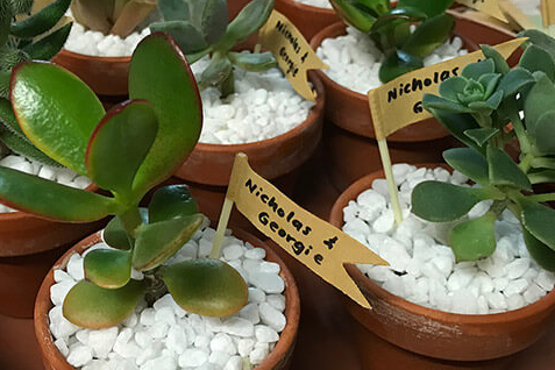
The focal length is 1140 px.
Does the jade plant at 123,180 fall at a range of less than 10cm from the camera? no
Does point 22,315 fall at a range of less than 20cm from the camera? no
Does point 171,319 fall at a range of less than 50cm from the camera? yes
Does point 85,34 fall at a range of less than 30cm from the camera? no
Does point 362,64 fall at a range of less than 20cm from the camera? no
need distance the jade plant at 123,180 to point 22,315 around 13.1cm
